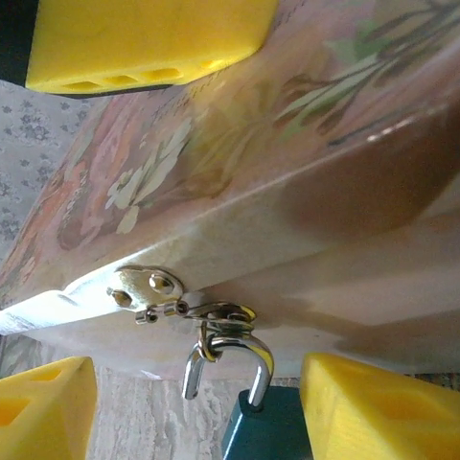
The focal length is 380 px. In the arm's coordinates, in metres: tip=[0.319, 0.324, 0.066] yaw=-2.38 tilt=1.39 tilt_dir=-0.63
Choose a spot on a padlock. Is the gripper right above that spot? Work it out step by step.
Padlock: at (262, 429)
Where the gripper would land: (198, 372)
Gap right in the image ≈ 0.001 m
Gap up in the image ≈ -0.008 m
Image right, in the arm's axes = (cos(yaw), sin(yaw)) = (cos(-2.38), sin(-2.38)) = (-0.724, -0.690)
Image up, in the arm's axes = (-sin(yaw), cos(yaw)) = (0.690, -0.724)
Move = gap right * image right + gap up * image up = 0.001 * (-0.724, -0.690) + (-0.008) * (0.690, -0.724) = (-0.006, 0.005) m
Goal = tip + move = (0.319, 0.324) + (-0.006, 0.005) = (0.313, 0.329) m
Distance to move = sqrt((-0.006)^2 + 0.005^2) = 0.008 m
Lined up (within 0.02 m)? 0.008 < 0.02, so yes
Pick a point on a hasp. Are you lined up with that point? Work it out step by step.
Hasp: at (142, 287)
Where the gripper would land: (198, 372)
Gap right in the image ≈ 0.013 m (as if seen from straight overhead; perspective puts the point's pixel left of the landing spot)
Gap up in the image ≈ 0.002 m
Image right, in the arm's axes = (cos(yaw), sin(yaw)) = (cos(-2.38), sin(-2.38)) = (-0.724, -0.690)
Image up, in the arm's axes = (-sin(yaw), cos(yaw)) = (0.690, -0.724)
Move = gap right * image right + gap up * image up = 0.013 * (-0.724, -0.690) + 0.002 * (0.690, -0.724) = (-0.008, -0.010) m
Goal = tip + move = (0.319, 0.324) + (-0.008, -0.010) = (0.311, 0.314) m
Distance to move = sqrt((-0.008)^2 + (-0.010)^2) = 0.013 m
Lined up (within 0.02 m)? 0.013 < 0.02, so yes
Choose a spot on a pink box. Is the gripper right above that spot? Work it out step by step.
Pink box: at (202, 172)
Where the gripper would land: (198, 372)
Gap right in the image ≈ 0.038 m
Gap up in the image ≈ 0.008 m
Image right, in the arm's axes = (cos(yaw), sin(yaw)) = (cos(-2.38), sin(-2.38)) = (-0.724, -0.690)
Image up, in the arm's axes = (-sin(yaw), cos(yaw)) = (0.690, -0.724)
Move = gap right * image right + gap up * image up = 0.038 * (-0.724, -0.690) + 0.008 * (0.690, -0.724) = (-0.022, -0.032) m
Goal = tip + move = (0.319, 0.324) + (-0.022, -0.032) = (0.297, 0.292) m
Distance to move = sqrt((-0.022)^2 + (-0.032)^2) = 0.039 m
Lined up (within 0.02 m)? 0.039 >= 0.02, so no
